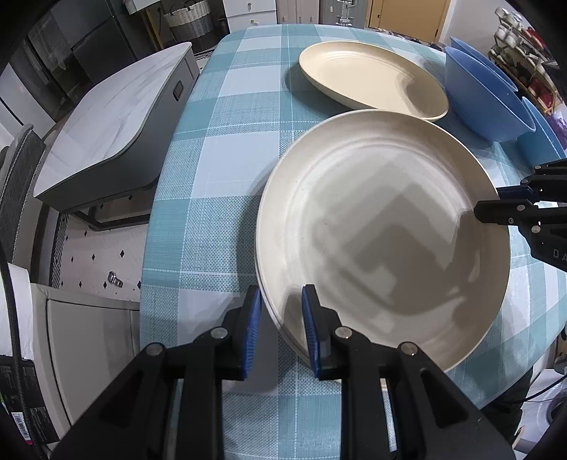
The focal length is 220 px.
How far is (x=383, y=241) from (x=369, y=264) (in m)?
0.020

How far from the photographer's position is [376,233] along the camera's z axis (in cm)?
14.1

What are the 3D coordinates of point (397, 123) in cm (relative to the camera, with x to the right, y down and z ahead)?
(9.2, -8.9, 14.0)

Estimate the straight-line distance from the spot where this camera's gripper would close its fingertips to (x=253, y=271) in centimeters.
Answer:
2.7

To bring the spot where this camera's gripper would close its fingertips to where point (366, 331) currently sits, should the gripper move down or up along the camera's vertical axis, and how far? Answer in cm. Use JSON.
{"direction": "down", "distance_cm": 2.7}

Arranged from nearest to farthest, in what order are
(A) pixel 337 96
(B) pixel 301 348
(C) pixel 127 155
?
(B) pixel 301 348, (A) pixel 337 96, (C) pixel 127 155

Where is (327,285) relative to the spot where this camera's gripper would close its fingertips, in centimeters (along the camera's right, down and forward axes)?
(2.9, -0.3, 0.1)

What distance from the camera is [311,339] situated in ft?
0.252

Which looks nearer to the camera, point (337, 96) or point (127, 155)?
point (337, 96)

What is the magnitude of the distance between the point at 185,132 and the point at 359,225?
0.194 metres

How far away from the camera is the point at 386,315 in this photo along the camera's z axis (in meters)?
0.124

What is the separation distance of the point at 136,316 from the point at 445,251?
41.2 cm

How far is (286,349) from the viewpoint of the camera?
12.9cm

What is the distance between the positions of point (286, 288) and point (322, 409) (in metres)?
0.095

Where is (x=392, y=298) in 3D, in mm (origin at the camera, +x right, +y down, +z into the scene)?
(73, 43, 127)

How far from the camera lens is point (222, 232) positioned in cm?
15.7

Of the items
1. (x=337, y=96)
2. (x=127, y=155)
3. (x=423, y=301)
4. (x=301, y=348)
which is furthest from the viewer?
(x=127, y=155)

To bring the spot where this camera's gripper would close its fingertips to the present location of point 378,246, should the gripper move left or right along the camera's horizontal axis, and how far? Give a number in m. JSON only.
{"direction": "right", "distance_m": 0.066}

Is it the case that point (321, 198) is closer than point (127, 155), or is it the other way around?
point (321, 198)

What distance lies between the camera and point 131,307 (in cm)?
27.9

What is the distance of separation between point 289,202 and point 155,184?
47.1 cm

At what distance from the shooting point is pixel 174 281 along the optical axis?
0.481 ft

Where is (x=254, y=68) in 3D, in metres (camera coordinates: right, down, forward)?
(-0.039, -0.232, 0.236)

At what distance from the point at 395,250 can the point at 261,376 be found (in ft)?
0.413

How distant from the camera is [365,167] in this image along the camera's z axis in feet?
0.498

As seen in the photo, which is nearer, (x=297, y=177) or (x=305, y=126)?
(x=297, y=177)

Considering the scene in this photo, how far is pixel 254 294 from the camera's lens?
102mm
